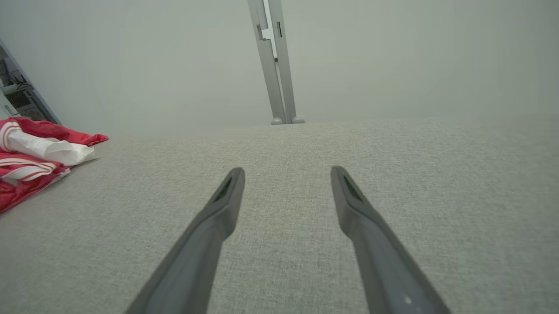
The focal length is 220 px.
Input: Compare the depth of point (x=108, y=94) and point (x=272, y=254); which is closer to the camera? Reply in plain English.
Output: Point (x=272, y=254) is nearer.
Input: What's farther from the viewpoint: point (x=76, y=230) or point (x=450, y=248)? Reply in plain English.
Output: Point (x=76, y=230), it's more distant.
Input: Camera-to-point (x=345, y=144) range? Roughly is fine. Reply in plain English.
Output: It's roughly 11 in from the lens.
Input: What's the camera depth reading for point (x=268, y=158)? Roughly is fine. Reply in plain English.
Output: 11 in.
